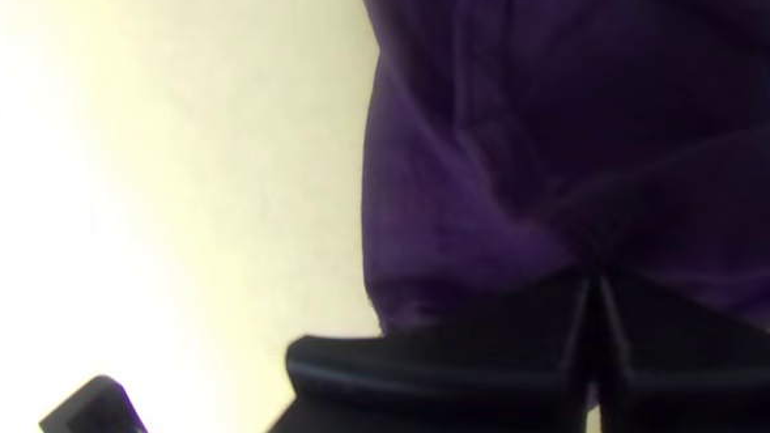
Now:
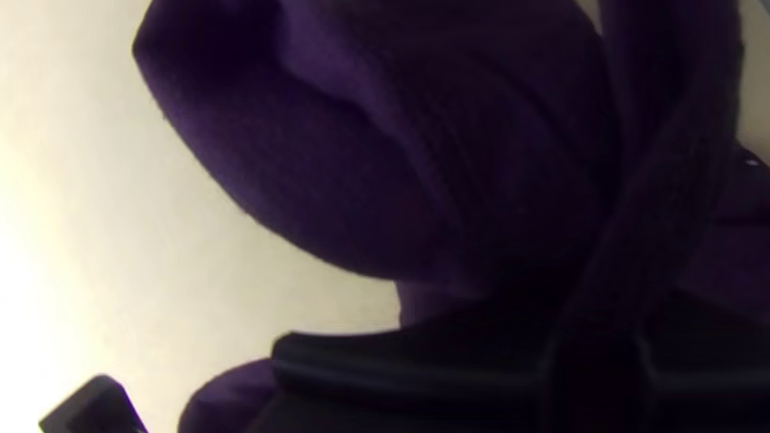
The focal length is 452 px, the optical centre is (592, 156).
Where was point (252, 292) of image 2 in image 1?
[363, 22]
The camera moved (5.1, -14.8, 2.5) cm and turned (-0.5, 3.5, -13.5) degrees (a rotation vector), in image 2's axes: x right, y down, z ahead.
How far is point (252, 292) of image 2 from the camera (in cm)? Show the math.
Same point in image 1: (363, 22)
Lens distortion: too large to triangulate
Depth by eye: about 15.1 cm
